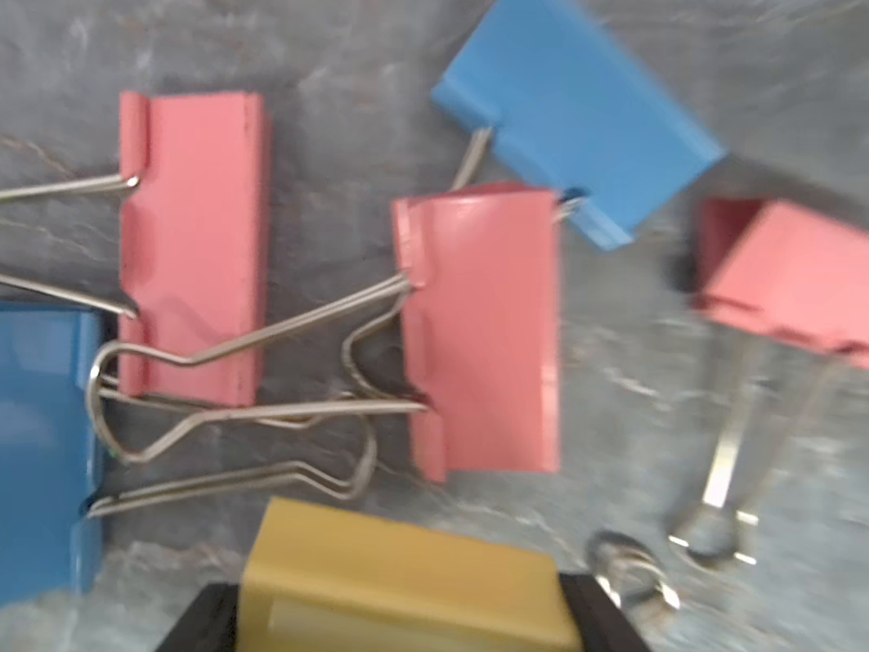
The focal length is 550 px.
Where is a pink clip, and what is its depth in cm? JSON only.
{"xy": [806, 281], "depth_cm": 11.7}
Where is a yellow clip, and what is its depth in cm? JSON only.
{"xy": [414, 618], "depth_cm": 7.4}
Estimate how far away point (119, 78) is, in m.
0.108
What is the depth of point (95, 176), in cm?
10.9
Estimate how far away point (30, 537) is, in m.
0.101
